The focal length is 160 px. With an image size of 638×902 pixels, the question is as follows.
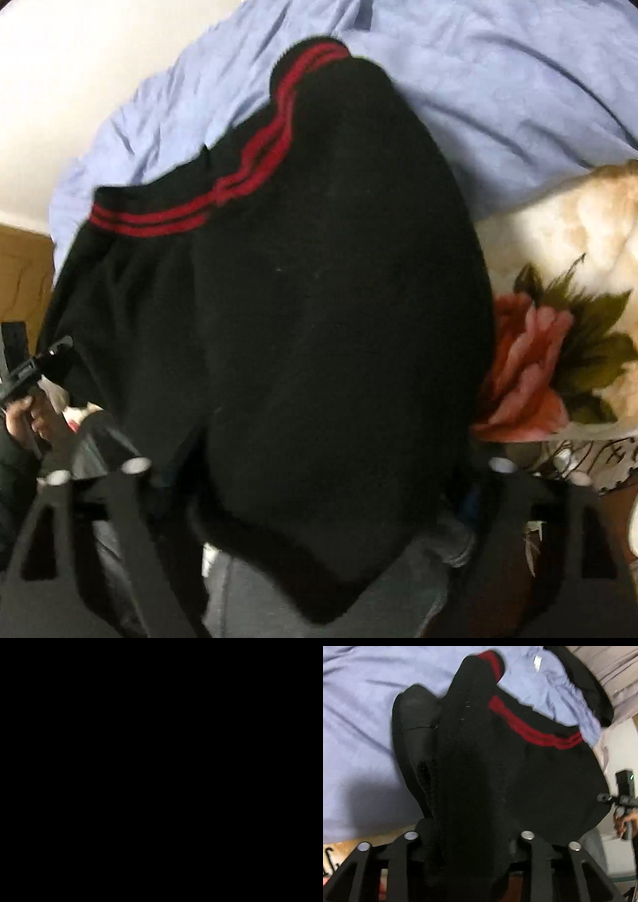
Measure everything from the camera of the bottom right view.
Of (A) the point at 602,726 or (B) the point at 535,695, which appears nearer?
(B) the point at 535,695

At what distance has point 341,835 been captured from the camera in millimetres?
143

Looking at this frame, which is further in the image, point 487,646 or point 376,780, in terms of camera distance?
point 487,646

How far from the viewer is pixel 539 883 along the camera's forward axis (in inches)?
2.02

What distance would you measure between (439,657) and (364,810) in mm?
342

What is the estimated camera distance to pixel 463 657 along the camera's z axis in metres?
0.344

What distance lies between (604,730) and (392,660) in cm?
115.2

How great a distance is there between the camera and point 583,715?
26.17 inches

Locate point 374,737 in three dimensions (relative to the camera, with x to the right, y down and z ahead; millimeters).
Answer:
(-134, -46, 169)

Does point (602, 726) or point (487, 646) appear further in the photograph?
point (602, 726)

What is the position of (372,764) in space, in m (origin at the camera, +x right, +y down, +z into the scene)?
(-0.132, -0.011, 0.167)

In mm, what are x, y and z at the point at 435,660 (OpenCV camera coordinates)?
(-91, -238, 270)

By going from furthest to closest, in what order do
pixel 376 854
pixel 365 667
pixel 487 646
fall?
pixel 487 646, pixel 365 667, pixel 376 854

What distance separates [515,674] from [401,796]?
1.626 ft

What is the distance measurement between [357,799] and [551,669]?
95.1cm

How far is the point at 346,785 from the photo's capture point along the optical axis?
0.469ft

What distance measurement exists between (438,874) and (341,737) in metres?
0.193

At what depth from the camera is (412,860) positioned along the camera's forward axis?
0.065 m

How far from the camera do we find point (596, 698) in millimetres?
709

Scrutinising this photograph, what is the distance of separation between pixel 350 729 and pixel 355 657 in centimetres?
14.5

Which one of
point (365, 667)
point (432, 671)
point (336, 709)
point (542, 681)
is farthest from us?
point (542, 681)

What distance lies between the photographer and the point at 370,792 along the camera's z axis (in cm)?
16.4

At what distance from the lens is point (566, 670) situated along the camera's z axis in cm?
69.2
